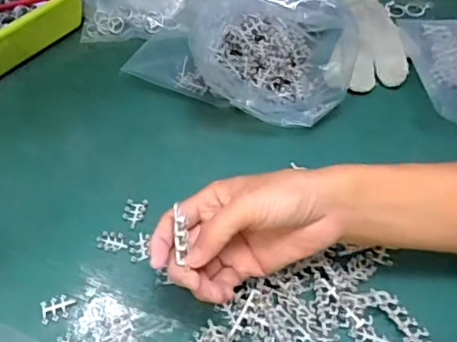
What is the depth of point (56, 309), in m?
0.396
